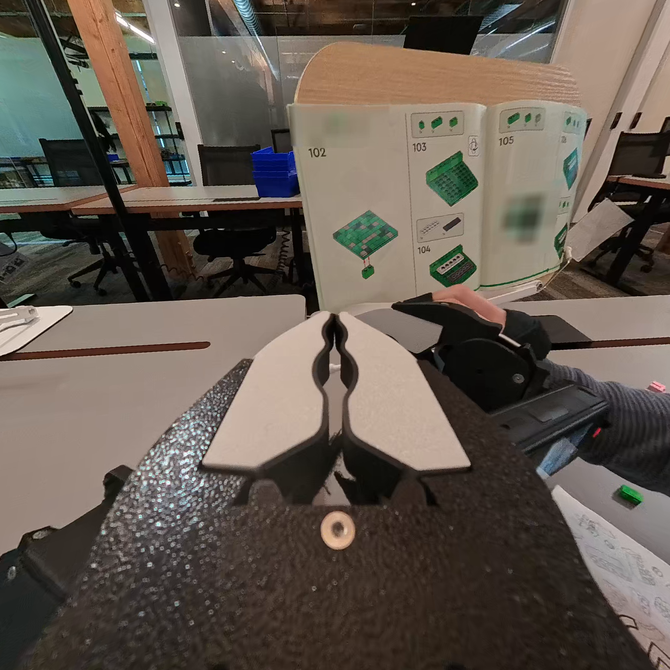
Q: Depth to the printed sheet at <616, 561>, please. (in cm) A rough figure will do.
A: Roughly 24 cm
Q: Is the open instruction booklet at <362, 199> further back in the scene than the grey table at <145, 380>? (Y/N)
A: N
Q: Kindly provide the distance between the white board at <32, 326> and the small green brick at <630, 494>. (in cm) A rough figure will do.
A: Roughly 89 cm
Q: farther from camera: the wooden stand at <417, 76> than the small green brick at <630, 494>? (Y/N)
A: N
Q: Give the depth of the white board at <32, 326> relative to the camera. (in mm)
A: Roughly 505 mm
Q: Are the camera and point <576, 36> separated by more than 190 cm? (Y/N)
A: Y
